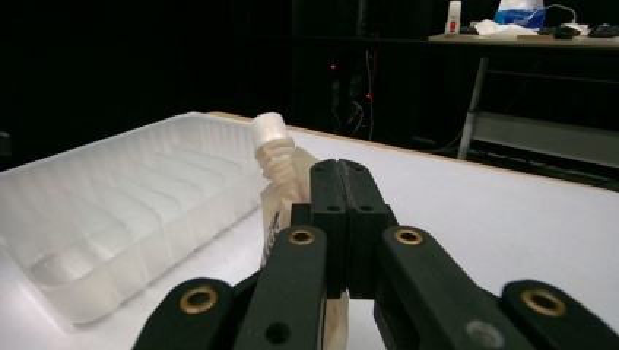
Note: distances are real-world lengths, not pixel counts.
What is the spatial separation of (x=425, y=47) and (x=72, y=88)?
120.1 cm

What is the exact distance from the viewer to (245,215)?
0.363m

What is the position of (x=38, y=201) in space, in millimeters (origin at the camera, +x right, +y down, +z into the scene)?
(-254, 26, 296)

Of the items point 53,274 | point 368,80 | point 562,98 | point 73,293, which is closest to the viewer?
point 73,293

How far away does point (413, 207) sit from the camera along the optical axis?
36.3 centimetres

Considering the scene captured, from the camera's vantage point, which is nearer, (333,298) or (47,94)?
(333,298)

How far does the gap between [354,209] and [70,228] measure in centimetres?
35.3

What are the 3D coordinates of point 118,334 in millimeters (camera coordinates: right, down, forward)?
(-141, 119, 234)

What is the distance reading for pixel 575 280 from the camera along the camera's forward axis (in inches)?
10.23

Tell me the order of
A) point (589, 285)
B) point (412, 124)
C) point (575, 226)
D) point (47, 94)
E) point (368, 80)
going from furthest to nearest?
point (368, 80) > point (412, 124) > point (47, 94) > point (575, 226) > point (589, 285)

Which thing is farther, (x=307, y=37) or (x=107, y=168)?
(x=307, y=37)

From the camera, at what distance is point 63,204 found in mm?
313

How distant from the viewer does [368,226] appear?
78 mm

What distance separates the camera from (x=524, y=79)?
4.467 feet

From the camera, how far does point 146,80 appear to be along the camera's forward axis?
1181 mm

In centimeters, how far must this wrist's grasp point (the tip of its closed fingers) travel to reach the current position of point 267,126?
4.4

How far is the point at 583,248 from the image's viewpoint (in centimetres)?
29.2

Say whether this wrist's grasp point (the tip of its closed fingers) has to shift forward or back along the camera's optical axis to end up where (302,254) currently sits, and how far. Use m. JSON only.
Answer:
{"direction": "back", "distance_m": 0.047}

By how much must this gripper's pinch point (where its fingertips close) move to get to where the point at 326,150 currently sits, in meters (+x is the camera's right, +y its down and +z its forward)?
(0.019, -0.045, 0.402)

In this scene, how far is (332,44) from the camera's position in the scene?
1369mm

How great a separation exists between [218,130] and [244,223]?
124 millimetres

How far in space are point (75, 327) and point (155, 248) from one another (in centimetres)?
7.9

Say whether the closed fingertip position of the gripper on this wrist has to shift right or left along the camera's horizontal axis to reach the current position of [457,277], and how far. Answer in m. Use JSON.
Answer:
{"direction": "right", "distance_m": 0.018}

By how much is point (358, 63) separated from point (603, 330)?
6.539 ft

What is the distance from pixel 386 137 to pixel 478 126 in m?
0.530

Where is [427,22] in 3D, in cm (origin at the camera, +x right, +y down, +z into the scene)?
(53.6, -69.2, 143.3)

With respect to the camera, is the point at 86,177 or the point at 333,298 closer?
the point at 333,298
